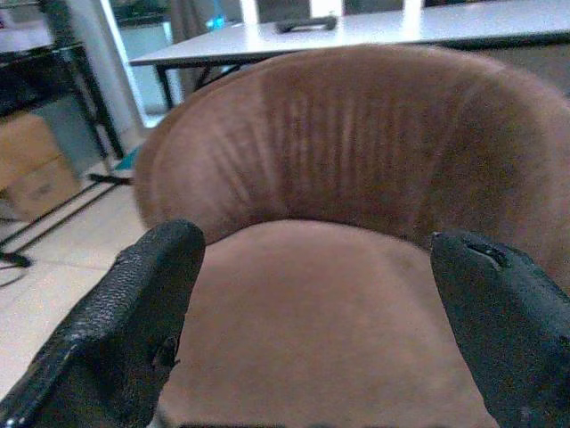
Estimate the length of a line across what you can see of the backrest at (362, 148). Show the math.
Physical span ≈ 39.3 cm
Endpoints: (353, 224), (376, 45)
Span in pixels = √((376 - 353)² + (224 - 45)²) = 180 px
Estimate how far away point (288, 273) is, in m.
0.693
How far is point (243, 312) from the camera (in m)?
0.615
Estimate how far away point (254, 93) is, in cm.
82.6
